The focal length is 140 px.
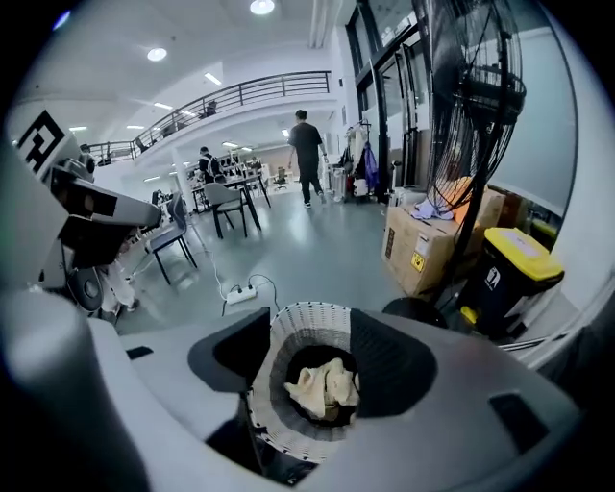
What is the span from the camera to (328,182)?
13.579ft

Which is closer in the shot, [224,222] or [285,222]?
[285,222]

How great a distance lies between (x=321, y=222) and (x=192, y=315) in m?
1.76

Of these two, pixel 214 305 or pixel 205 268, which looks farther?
pixel 205 268

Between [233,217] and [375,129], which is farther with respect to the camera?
[233,217]

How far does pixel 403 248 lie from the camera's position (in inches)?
32.26

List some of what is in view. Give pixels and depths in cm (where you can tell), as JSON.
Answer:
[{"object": "hall", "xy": [306, 153], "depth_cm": 215.6}, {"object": "cloth", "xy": [326, 387]}, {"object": "basket", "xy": [288, 332], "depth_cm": 44.7}]

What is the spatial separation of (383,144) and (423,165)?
98.1cm

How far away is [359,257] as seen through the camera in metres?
1.23

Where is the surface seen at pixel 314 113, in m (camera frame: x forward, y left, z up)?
(3.447, -0.145, 3.700)

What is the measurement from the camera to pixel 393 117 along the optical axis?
1572 mm

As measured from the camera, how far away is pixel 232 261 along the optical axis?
1.40 m

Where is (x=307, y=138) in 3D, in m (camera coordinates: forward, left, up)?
(2.036, 0.028, 1.616)

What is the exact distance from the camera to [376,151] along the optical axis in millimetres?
2210

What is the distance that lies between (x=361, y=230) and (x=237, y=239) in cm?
160.8

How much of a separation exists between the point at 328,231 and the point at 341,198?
4.342 ft

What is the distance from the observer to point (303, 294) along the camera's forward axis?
961 mm

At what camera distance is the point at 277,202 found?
344.5 centimetres
